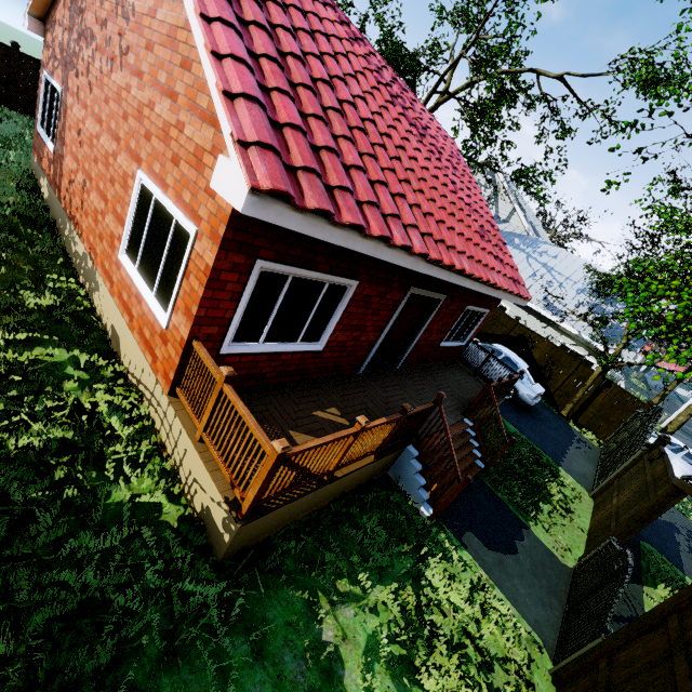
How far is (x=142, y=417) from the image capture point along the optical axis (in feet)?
15.4

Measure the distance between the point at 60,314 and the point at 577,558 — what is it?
1122cm

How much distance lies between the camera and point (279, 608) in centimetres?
377

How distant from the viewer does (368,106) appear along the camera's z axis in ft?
20.2

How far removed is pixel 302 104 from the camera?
13.6 ft

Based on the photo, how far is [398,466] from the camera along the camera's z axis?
638cm

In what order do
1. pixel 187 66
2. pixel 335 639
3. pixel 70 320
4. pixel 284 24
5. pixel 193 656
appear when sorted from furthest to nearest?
pixel 70 320 → pixel 284 24 → pixel 187 66 → pixel 335 639 → pixel 193 656

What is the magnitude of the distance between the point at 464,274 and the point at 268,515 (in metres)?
5.26

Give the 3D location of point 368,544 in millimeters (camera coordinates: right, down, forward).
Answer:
(319, 2852, 4973)

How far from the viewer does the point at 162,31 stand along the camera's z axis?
4.46 metres

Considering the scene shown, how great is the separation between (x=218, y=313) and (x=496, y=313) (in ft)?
55.4

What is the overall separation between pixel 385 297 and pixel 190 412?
391 cm

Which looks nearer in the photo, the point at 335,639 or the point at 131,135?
the point at 335,639

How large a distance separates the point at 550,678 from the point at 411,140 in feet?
31.1

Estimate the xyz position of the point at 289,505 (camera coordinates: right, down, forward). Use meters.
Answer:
(-0.67, 1.90, 4.11)

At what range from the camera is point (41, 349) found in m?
5.10

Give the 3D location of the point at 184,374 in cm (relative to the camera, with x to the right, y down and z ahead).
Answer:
(-208, 37, 445)

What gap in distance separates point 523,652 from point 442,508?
2021 mm

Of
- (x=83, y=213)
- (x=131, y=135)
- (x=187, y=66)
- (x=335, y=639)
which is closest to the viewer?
(x=335, y=639)

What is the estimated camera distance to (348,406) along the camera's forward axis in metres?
6.42

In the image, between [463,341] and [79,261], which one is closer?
[79,261]

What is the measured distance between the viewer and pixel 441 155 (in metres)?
9.14

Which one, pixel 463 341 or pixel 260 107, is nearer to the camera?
pixel 260 107
